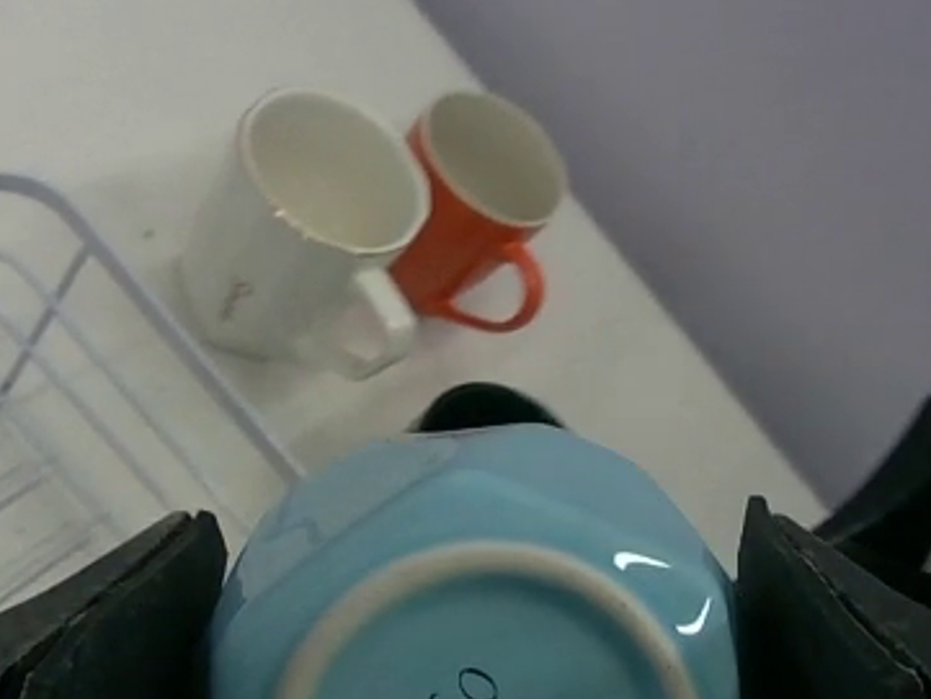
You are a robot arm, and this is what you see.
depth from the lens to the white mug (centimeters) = 44.6
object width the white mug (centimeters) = 8.9
